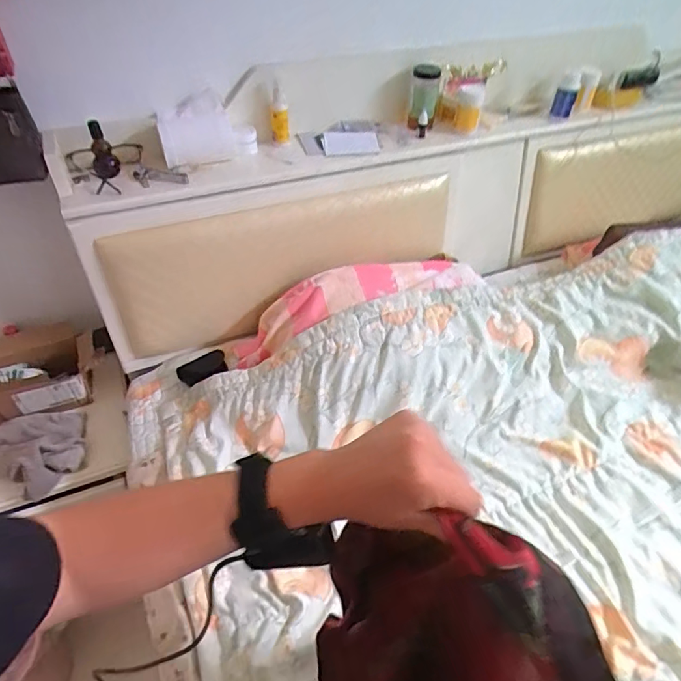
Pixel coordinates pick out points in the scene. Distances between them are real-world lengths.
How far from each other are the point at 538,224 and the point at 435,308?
467 mm

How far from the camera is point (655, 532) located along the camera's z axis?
0.781 metres

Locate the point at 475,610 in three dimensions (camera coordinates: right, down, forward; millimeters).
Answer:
(82, 164, 301)

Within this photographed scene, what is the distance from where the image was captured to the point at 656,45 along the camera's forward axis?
132.1cm

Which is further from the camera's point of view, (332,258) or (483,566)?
(332,258)

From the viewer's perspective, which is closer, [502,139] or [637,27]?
[502,139]

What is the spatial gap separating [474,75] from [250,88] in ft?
1.725

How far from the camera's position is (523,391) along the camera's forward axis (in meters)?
0.948

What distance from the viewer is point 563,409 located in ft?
3.147

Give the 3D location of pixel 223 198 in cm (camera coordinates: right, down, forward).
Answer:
(-22.0, -26.7, 93.2)

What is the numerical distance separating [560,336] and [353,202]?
19.87 inches

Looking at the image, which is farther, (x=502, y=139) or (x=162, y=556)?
(x=502, y=139)

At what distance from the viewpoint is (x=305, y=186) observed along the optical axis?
0.988 metres

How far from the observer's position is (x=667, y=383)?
99.3 centimetres

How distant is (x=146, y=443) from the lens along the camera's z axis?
3.019 feet

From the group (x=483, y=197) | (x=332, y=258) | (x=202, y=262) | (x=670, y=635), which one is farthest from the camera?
(x=483, y=197)

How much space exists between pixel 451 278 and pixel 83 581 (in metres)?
0.898

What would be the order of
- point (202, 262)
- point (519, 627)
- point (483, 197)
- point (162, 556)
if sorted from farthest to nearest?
point (483, 197)
point (202, 262)
point (162, 556)
point (519, 627)

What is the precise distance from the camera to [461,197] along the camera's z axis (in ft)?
3.756

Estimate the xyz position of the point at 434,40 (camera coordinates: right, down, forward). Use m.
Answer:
(0.227, -0.726, 1.196)

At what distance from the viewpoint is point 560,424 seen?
94.7 centimetres

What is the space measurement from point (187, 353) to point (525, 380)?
0.674 m

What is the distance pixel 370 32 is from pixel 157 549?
3.436 feet
